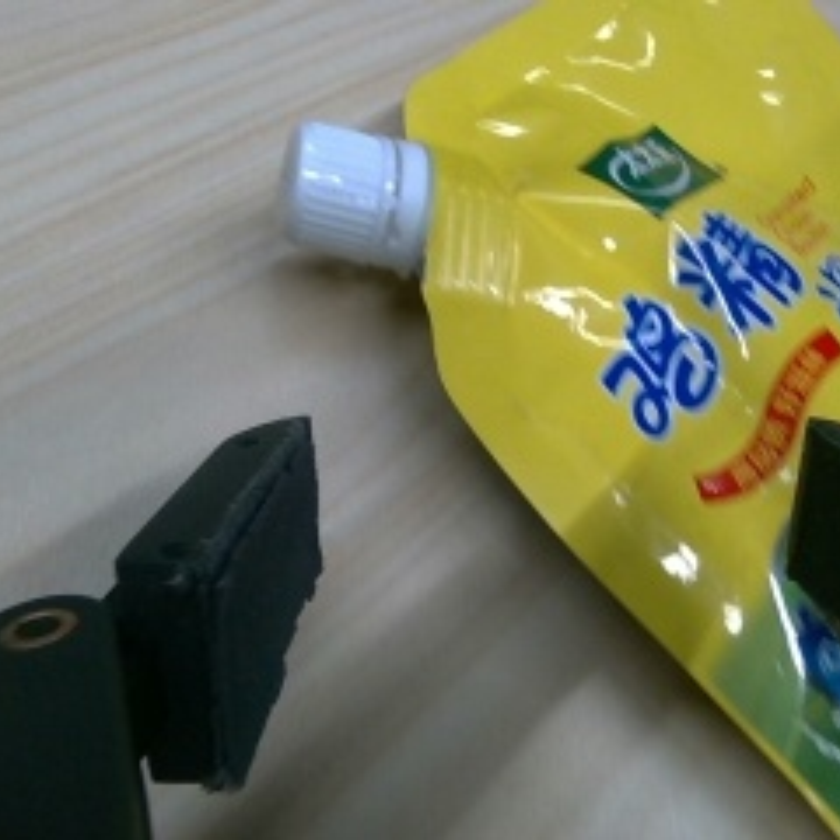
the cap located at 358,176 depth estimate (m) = 0.128
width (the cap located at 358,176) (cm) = 2.4
